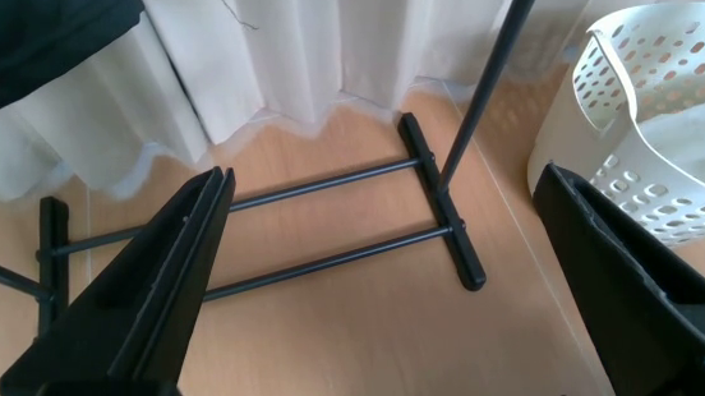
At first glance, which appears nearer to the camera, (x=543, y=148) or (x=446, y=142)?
(x=543, y=148)

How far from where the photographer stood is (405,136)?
98.2 centimetres

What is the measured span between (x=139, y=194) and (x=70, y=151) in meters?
0.179

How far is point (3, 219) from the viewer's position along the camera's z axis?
2.930ft

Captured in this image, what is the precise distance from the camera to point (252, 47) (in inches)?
31.23

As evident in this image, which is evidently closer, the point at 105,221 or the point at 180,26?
the point at 180,26

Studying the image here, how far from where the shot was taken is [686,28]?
0.766 metres

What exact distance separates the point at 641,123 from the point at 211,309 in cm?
98.1

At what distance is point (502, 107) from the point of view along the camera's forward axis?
3.443 ft

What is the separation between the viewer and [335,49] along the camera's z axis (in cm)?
88.8

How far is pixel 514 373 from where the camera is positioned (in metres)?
0.733

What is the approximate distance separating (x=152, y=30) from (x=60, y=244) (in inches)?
19.84

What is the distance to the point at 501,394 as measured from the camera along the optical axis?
71.5 centimetres

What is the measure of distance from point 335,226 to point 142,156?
18.34 inches

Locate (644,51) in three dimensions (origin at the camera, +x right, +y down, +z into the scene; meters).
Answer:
(0.572, -0.288, 0.815)

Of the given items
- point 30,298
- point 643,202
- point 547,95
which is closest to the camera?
point 643,202

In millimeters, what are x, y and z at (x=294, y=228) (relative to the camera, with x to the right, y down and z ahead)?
(-124, 64, 877)

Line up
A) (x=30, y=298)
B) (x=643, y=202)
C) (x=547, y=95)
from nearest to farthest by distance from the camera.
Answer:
(x=643, y=202) → (x=30, y=298) → (x=547, y=95)

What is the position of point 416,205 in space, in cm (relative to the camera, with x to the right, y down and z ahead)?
(13.8, 1.6, 90.8)

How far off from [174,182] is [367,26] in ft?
1.757

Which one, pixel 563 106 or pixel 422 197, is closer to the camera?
pixel 563 106

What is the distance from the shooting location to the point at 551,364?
0.741 meters

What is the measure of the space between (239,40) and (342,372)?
2.081 ft
